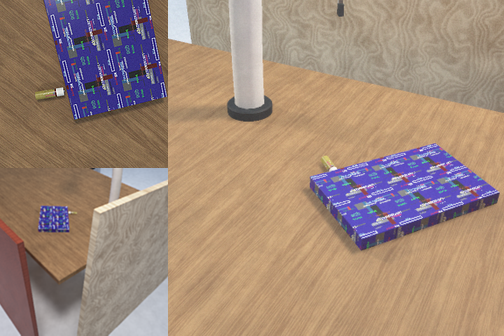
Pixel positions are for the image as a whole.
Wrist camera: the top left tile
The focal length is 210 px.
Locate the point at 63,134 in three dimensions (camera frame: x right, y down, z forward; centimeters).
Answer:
(-3.8, 9.2, 37.5)

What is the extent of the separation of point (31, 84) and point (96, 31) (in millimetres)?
143

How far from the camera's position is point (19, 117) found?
36.7 centimetres

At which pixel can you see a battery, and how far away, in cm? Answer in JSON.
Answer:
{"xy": [50, 93], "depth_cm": 35.3}

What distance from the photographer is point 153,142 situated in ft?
1.271

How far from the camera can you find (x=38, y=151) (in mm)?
374

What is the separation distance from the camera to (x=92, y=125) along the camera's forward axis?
0.377m

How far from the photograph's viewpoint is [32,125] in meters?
0.369

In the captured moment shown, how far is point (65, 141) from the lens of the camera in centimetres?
37.6

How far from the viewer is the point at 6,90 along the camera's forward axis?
361mm

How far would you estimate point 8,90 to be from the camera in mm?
361

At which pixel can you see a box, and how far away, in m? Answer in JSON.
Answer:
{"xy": [103, 40], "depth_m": 0.344}

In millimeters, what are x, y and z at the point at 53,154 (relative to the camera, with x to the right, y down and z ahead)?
(-58, 131, 376)
